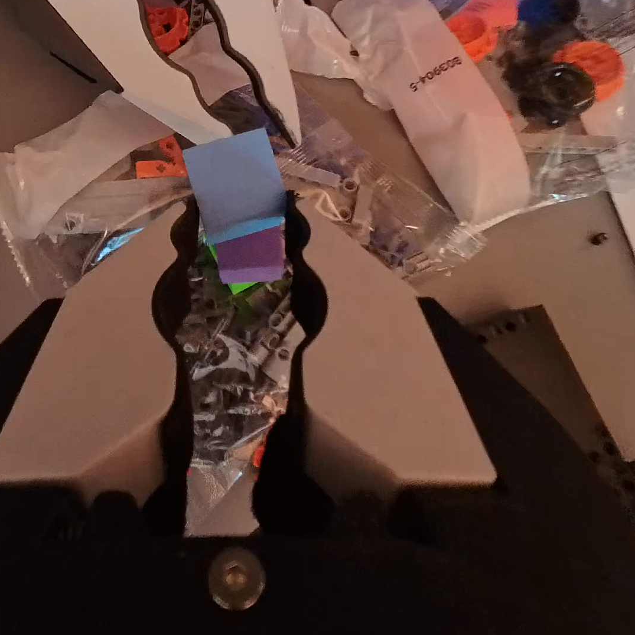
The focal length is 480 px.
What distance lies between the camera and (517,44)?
0.275 meters

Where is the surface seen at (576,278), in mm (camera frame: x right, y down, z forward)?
(137, -25, 284)

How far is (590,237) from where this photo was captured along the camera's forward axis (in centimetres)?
28.8

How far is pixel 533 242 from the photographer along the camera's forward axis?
28.1cm

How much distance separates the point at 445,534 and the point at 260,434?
167 mm

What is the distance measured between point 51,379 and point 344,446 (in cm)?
4.6

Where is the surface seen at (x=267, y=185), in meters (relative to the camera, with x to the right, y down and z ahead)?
(-0.015, -0.039, 0.133)

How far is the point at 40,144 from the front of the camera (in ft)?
0.657

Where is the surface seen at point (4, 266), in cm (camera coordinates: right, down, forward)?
(-16.1, -2.6, 21.9)

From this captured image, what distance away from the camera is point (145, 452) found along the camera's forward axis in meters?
0.069

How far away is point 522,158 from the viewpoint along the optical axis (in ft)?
0.797

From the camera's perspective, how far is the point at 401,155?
0.271 m

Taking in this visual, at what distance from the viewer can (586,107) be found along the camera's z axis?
263 mm

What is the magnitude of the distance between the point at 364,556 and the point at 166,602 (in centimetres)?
2.1

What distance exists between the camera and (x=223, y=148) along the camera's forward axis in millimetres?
131
